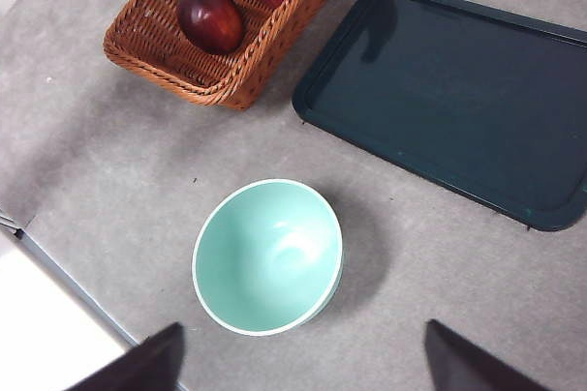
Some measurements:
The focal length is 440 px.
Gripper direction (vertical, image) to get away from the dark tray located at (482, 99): down.
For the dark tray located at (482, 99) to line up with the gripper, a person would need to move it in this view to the left.
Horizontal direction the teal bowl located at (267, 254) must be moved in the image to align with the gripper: right.
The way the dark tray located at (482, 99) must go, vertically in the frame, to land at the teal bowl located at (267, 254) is down.
